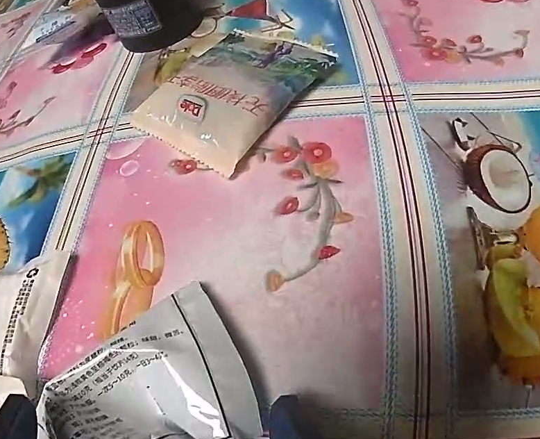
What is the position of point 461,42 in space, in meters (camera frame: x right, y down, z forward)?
(0.108, -0.097, 0.202)

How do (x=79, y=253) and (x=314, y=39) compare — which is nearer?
(x=79, y=253)

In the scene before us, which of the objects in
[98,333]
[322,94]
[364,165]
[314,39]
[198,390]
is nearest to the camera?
[198,390]

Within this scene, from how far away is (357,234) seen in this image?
0.154 meters

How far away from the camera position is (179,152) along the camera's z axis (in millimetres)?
197

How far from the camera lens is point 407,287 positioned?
13.8 centimetres

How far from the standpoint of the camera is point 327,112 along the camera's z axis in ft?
0.631

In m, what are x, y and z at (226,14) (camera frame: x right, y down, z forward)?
(-0.021, -0.138, 0.265)

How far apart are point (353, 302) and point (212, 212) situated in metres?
0.067

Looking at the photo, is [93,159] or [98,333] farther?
[93,159]

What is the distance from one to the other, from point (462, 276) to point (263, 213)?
0.078 m

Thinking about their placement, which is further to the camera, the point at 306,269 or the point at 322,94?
the point at 322,94

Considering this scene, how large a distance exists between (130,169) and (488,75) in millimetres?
184

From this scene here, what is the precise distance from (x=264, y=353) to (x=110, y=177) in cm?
11.7

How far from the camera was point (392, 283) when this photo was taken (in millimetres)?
141

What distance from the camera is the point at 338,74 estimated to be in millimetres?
207

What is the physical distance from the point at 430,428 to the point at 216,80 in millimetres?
170

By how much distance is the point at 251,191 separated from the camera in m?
0.174

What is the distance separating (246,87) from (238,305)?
0.329 feet

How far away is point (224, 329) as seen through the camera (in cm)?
13.7

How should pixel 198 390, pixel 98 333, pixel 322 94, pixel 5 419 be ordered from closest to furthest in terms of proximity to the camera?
pixel 5 419 → pixel 198 390 → pixel 98 333 → pixel 322 94

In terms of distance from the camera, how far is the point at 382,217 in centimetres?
15.6

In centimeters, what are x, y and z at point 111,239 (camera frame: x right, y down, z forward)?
(-6.8, 0.8, 17.4)
